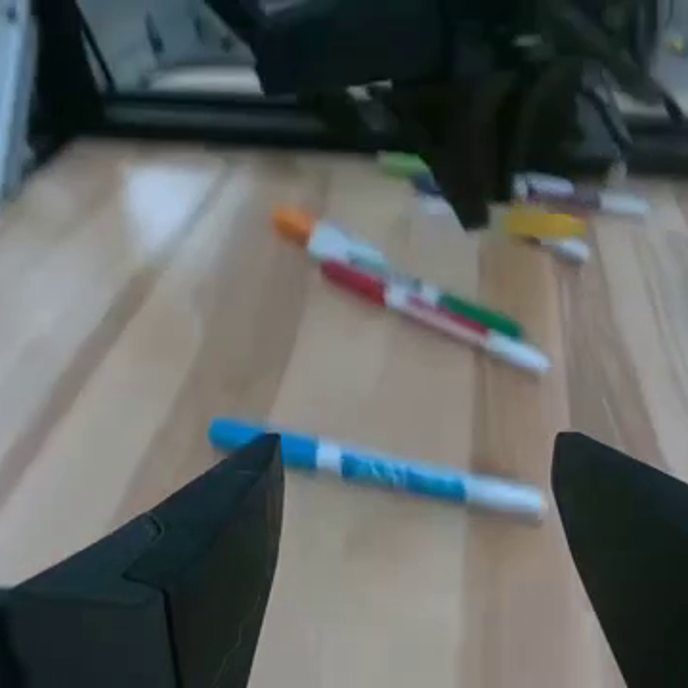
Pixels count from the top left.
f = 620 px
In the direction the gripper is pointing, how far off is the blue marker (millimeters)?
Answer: 121 millimetres
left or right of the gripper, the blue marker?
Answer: Left
